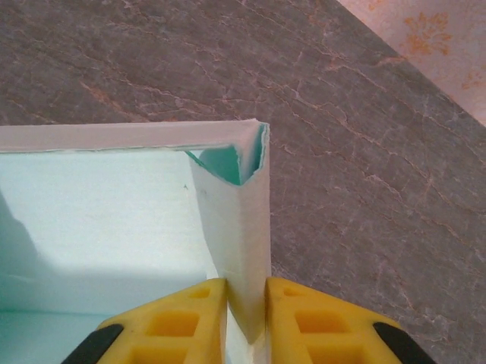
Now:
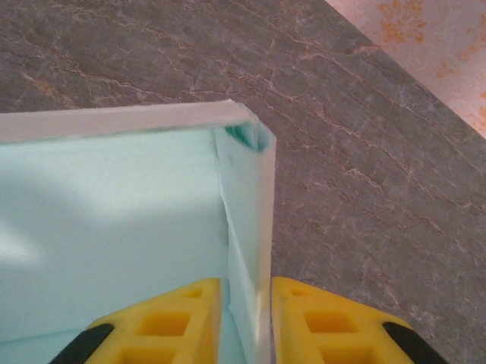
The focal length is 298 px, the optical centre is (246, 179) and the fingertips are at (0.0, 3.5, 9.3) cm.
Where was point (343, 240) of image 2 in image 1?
[360, 242]
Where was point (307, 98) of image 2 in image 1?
[331, 107]
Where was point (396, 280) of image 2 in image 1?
[410, 282]
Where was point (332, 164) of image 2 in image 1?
[352, 170]
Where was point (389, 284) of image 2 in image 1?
[403, 286]
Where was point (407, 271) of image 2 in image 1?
[422, 275]
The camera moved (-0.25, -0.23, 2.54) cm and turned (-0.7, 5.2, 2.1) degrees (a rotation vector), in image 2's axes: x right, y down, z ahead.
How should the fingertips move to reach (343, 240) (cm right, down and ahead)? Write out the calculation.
Same point in image 1: (360, 242)
Lens distortion: small
With the camera's turn undone = (360, 242) rotated by (0.7, -5.2, -2.1) degrees = (332, 233)
Shift in x = 332 - 343 = -11 px
Pixels from centre = 332 - 246 = 86 px
Depth = (focal length * move right - pixels from centre * move ahead) / shift = (298 * (-0.25) - 86 * 2.54) / (-11) = (-74.5 - 218.44) / (-11) = -292.94 / (-11) = 26.6 cm
Right of the camera = (x - centre x) * depth / focal length = (343 - 246) * 26.6 / 298 = 8.7 cm
Down from the camera = (y - centre y) * depth / focal length = (240 - 179) * 26.6 / 298 = 5.4 cm
Offset = (right, down, depth) - fingertips = (8.7, 5.4, 26.6) - (0.0, 3.5, 9.3) = (8.7, 1.9, 17.3) cm
Would closing now pinch that exact spot? no
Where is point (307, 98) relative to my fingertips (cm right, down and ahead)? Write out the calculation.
Same point in image 1: (331, 107)
Lens distortion: small
With the camera's turn undone = (331, 107) rotated by (0.7, -5.2, -2.1) degrees = (300, 102)
Shift in x = 300 - 307 = -7 px, too small to triangulate
Depth by eye ≈ 30.8 cm
Right of the camera = (x - centre x) * depth / focal length = (307 - 246) * 30.8 / 298 = 6.3 cm
Down from the camera = (y - centre y) * depth / focal length = (98 - 179) * 30.8 / 298 = -8.4 cm
Offset = (right, down, depth) - fingertips = (6.3, -8.4, 30.8) - (0.0, 3.5, 9.3) = (6.3, -11.9, 21.5) cm
Would closing now pinch that exact spot? no
